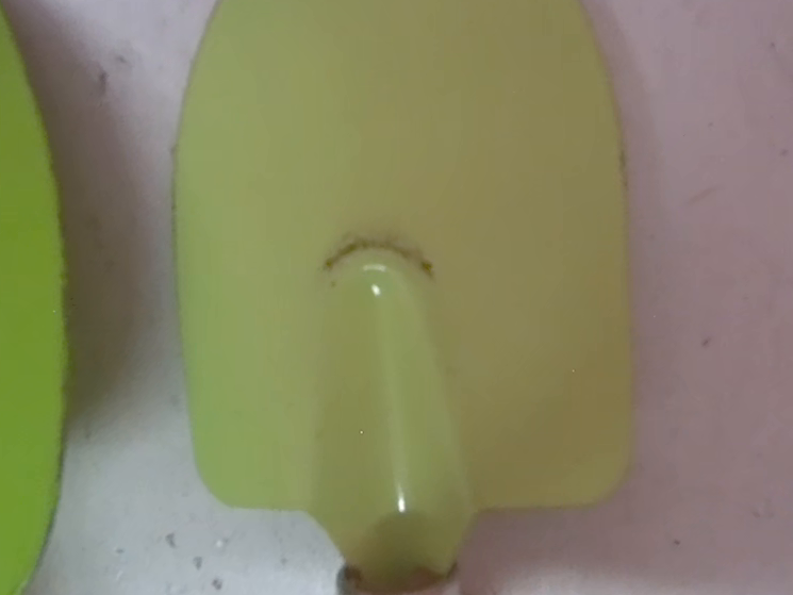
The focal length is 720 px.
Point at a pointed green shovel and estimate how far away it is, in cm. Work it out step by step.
Pixel: (400, 162)
Opposite edges: (193, 430), (629, 414)
Size in the image = sqrt((629 - 193)^2 + (430 - 414)^2) = 436 px
Real size ≈ 7.0 cm
Distance from the camera = focal length * real size / size in the image = 720 * 7.0 / 436 = 11.6 cm
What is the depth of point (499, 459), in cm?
10.8
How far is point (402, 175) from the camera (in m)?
0.107
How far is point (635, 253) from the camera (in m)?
0.112
